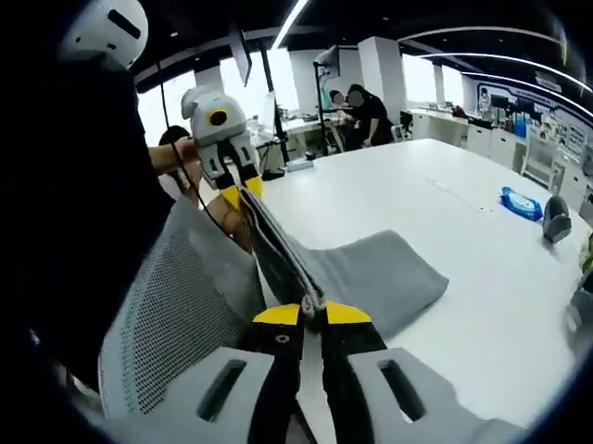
The point at x=154, y=307: more than 0.08 meters from the lens or not?
=> Yes.
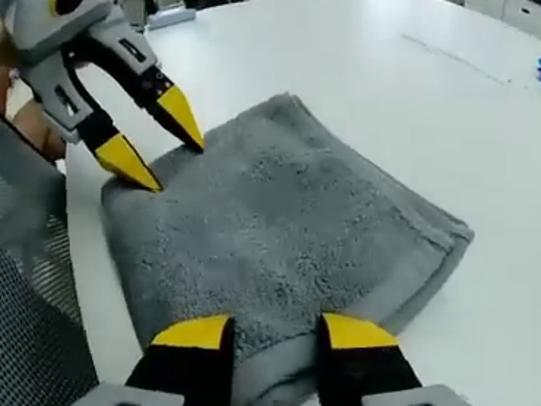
The point at x=250, y=346: more than 0.08 meters from the lens or not?
=> Yes.
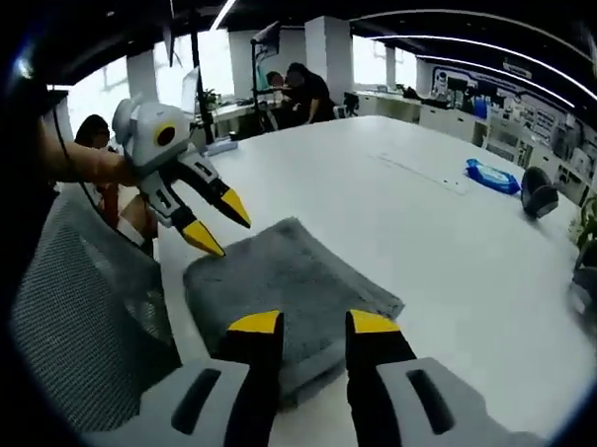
The point at x=275, y=230: more than 0.14 meters from the lens or not?
=> Yes.
